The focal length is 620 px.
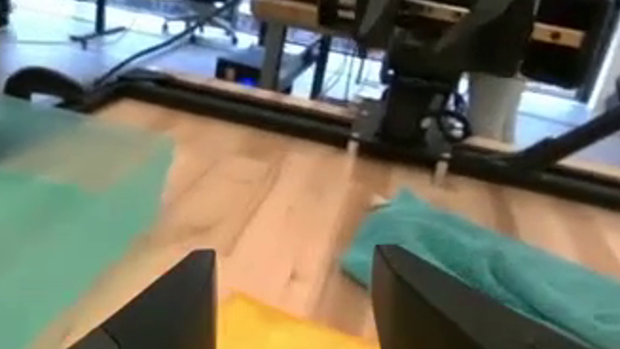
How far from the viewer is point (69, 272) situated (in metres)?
0.364

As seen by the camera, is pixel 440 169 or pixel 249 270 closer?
pixel 249 270

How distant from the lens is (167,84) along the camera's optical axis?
832 millimetres

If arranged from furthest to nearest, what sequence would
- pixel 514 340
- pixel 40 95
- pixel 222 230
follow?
1. pixel 40 95
2. pixel 222 230
3. pixel 514 340

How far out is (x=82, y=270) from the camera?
0.384 metres

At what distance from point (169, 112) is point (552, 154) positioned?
0.463m

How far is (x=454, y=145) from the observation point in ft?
2.552

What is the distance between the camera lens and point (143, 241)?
47.0 cm

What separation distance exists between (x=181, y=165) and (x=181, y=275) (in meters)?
0.539

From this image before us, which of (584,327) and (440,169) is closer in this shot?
(584,327)

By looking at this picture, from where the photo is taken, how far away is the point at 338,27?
458 mm

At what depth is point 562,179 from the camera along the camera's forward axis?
0.760 metres

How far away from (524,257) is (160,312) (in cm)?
49.9

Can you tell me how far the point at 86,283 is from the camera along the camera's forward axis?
0.398 metres

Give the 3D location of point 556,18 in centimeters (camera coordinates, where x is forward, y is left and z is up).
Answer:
(39.1, -14.8, 9.5)

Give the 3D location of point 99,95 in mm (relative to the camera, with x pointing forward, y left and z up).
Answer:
(726, 258, 96)

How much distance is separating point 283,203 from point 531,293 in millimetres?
229

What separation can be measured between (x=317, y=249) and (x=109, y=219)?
18.3 cm

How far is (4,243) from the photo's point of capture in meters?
0.421

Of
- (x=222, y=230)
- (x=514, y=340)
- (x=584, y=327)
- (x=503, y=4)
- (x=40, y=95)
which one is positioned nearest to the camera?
(x=514, y=340)

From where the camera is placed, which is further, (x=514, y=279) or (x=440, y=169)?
(x=440, y=169)

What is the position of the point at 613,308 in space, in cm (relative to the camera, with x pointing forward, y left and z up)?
(46.3, -21.3, -9.5)

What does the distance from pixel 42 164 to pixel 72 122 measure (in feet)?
0.165
